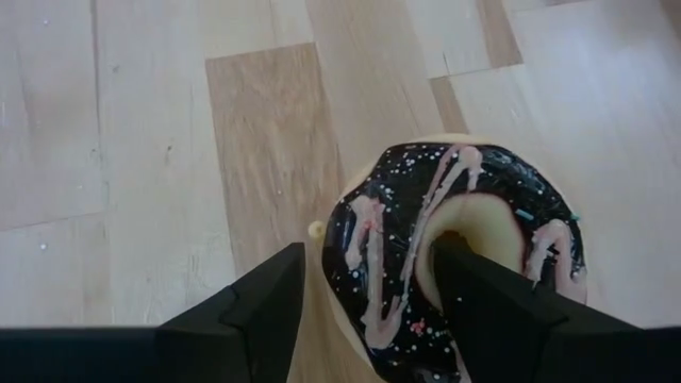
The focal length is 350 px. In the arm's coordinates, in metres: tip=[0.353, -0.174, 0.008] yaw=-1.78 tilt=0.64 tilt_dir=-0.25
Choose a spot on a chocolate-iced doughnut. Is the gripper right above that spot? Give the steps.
Chocolate-iced doughnut: pixel (394, 246)
Where the gripper would land: (374, 255)
Gap right in the image ≈ 0.004 m
Gap up in the image ≈ 0.001 m
Image right, in the arm's axes = (cos(yaw), sin(yaw)) = (cos(-1.78), sin(-1.78)) = (-0.208, -0.978)
Image up, in the arm's axes = (-sin(yaw), cos(yaw)) = (0.978, -0.208)
Move = gap right · image right + gap up · image up = 0.004 · (-0.208, -0.978) + 0.001 · (0.978, -0.208) = (0.000, -0.004) m
Goal = tip + move = (0.353, -0.174) + (0.000, -0.004) = (0.353, -0.178) m
Length of the move = √(0.000² + (-0.004)²) = 0.004 m
Lined up (within 0.02 m)? 0.004 < 0.02, so yes
